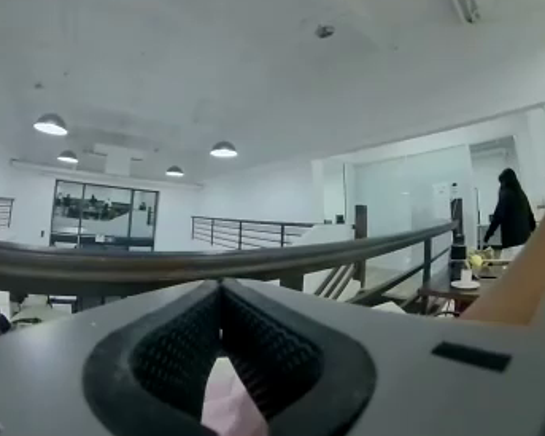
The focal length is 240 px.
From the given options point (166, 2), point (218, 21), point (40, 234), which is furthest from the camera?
point (40, 234)

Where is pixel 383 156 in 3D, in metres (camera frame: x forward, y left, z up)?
(4.941, -2.375, 1.184)

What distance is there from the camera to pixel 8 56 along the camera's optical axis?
177.4 centimetres

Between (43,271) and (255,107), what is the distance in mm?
4886

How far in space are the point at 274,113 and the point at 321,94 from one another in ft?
3.906

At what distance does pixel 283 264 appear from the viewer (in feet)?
2.063

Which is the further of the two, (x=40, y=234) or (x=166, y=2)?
(x=40, y=234)

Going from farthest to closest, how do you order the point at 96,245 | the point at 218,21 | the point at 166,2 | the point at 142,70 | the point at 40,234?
the point at 96,245 → the point at 40,234 → the point at 142,70 → the point at 218,21 → the point at 166,2

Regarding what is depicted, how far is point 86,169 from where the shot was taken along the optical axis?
5.479 meters

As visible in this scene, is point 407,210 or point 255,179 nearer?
point 407,210

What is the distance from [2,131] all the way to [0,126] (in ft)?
0.617

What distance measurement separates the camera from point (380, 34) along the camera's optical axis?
271.9cm

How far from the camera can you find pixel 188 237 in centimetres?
729.7

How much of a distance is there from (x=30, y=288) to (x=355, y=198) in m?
5.877

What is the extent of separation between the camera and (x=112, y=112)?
406.8 centimetres

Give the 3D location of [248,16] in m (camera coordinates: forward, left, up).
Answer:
(2.350, 0.175, 2.493)

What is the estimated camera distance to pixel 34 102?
3.062 metres

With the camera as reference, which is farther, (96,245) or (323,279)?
(96,245)

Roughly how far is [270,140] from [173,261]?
4.754m

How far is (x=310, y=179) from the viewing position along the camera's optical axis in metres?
4.790

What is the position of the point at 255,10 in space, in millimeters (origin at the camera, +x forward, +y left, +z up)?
(2265, 83, 2507)

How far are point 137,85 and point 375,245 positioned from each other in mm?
4396

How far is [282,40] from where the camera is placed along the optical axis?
2.849m
